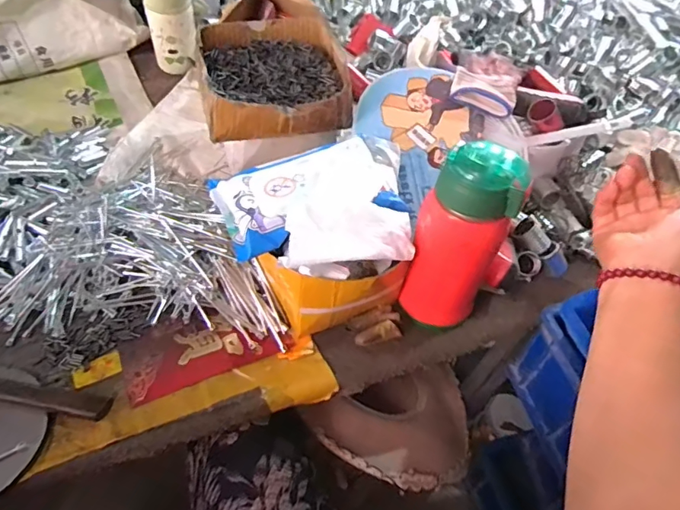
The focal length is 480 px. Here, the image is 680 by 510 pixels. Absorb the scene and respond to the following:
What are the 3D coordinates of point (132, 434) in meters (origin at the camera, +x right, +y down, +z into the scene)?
(-0.187, 0.162, 0.423)

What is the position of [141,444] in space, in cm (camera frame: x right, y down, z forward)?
(-17.9, 17.0, 42.2)

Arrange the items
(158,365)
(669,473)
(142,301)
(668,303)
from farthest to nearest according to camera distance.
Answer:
(142,301) > (158,365) > (668,303) > (669,473)

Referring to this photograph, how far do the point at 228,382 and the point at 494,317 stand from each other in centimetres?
29.3

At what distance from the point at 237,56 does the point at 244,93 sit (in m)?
0.057

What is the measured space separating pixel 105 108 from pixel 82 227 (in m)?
0.257

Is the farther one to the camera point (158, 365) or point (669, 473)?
point (158, 365)

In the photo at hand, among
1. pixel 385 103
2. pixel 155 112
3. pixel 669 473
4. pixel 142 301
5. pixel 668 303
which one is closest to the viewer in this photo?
pixel 669 473

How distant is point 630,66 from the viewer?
740 millimetres

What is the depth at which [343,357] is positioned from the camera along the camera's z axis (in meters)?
0.494

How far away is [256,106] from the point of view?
0.502 meters

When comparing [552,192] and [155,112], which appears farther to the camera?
[155,112]

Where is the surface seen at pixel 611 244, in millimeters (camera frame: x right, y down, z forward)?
(240, -9, 442)

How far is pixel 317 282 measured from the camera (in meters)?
0.436

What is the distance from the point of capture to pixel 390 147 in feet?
1.790

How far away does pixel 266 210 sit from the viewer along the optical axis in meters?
0.445

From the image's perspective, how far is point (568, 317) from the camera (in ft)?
1.659

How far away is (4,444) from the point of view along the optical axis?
40.1 cm

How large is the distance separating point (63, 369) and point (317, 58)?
461 millimetres

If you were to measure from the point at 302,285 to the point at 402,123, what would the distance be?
263mm

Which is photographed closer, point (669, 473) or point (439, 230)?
point (669, 473)

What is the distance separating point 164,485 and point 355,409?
1.569 feet

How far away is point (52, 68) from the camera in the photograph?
2.370ft
